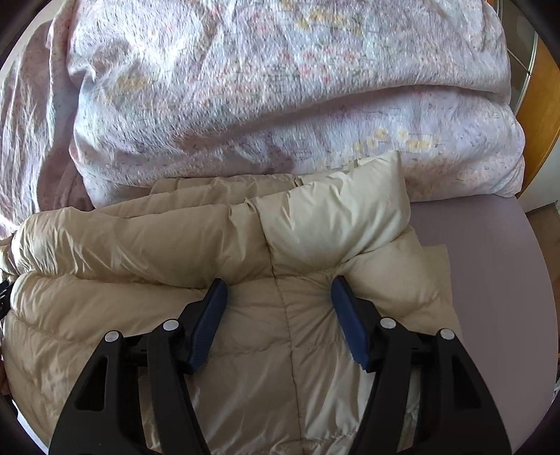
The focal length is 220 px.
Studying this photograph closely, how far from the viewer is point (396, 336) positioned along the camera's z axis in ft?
0.215

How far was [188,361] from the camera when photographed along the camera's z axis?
0.060 meters
